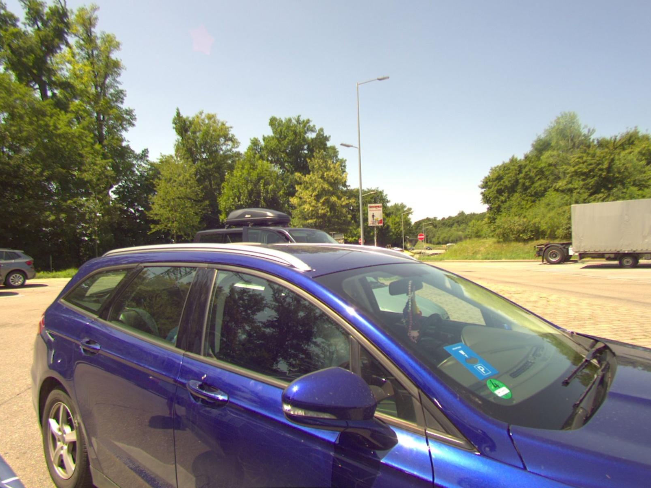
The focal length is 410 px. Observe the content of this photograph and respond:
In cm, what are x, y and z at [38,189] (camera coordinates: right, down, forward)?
(-1776, -329, 2396)

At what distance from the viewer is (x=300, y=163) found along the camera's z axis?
72.2 meters

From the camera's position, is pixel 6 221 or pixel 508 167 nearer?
pixel 6 221

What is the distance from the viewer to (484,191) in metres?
51.4

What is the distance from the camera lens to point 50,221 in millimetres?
23181

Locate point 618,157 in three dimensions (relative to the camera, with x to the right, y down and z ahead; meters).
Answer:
(26.19, -7.51, 38.30)

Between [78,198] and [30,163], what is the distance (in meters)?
3.34

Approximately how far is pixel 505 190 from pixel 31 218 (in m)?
45.6

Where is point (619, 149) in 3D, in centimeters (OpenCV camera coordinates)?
(2971, -938, 4323)

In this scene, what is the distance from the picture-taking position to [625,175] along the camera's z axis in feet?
124

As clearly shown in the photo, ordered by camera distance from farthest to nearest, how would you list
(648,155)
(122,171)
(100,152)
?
(648,155)
(122,171)
(100,152)

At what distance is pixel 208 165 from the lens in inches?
1839

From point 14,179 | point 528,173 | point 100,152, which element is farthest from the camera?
point 528,173

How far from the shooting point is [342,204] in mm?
23916

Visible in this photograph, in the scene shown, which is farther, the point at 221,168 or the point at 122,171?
the point at 221,168

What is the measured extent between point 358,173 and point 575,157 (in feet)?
77.2

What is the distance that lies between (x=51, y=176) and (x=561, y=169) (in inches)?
1702

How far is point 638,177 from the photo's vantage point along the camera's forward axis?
34927 mm

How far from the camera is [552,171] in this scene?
48.2 meters

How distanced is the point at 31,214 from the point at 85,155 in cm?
755

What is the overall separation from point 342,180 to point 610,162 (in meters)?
25.8

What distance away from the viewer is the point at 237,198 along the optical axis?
34.2 m

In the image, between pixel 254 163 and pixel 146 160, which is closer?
pixel 254 163
